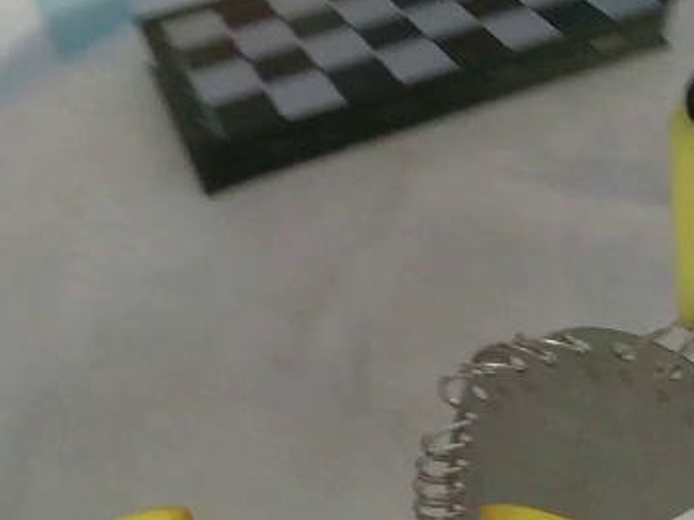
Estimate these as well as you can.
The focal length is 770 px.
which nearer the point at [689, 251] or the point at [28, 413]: point at [689, 251]
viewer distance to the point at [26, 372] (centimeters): 40.4
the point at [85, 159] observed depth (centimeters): 53.1
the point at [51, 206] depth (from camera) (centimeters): 49.8
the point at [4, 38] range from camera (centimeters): 59.4
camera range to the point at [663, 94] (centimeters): 52.7
